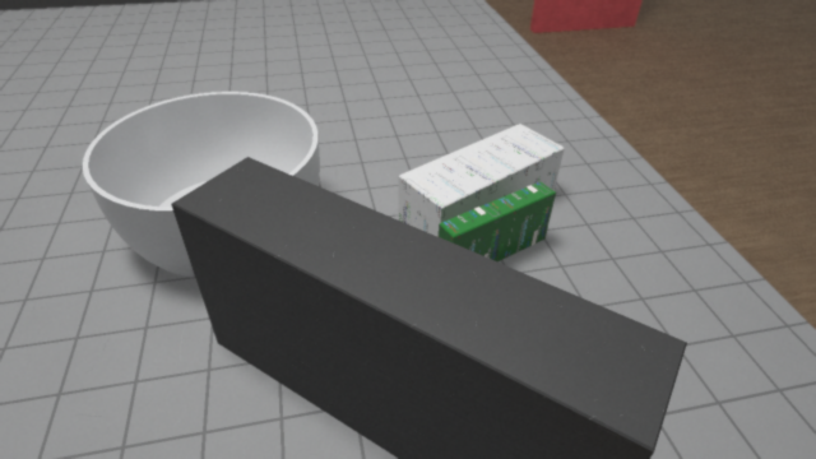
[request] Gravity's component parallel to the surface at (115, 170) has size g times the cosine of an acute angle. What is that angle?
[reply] Roughly 6 degrees.
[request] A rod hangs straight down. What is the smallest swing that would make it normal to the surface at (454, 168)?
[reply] Roughly 0 degrees.
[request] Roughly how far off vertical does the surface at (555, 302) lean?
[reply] Roughly 90 degrees.
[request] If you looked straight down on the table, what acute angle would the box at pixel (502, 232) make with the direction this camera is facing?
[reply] Roughly 56 degrees.
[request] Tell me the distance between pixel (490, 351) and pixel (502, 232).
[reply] Roughly 19.6 centimetres.
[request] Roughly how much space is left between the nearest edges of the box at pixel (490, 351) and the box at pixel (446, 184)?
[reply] Roughly 10.0 centimetres.
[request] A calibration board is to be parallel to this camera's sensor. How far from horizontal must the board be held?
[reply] Roughly 50 degrees.
